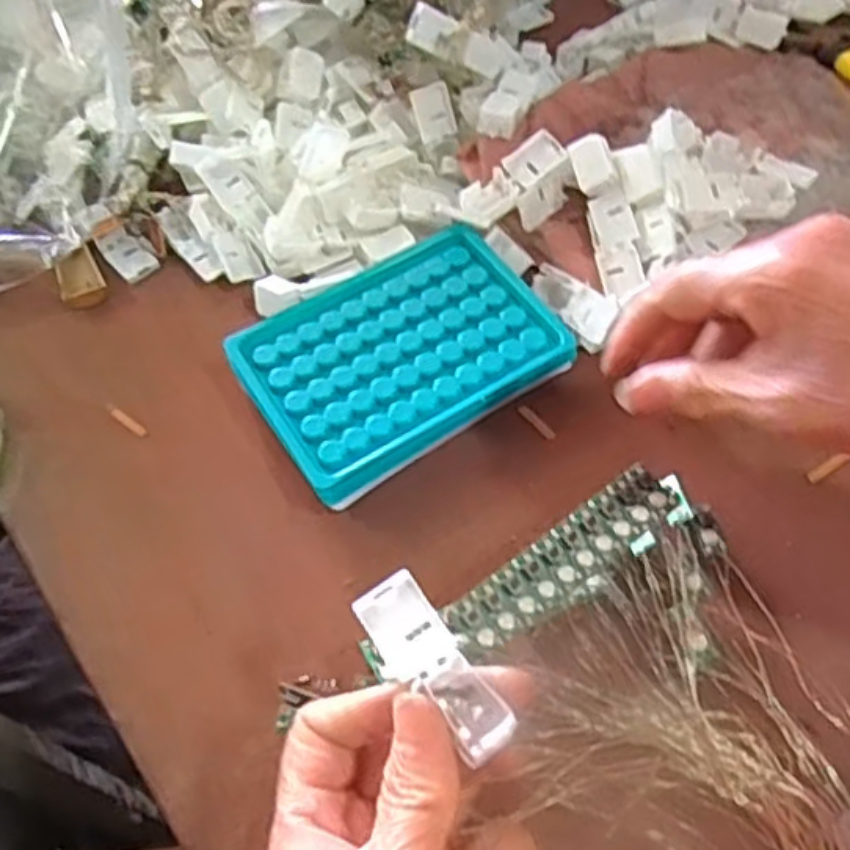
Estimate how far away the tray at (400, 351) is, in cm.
41.0
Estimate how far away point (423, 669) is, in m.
0.25
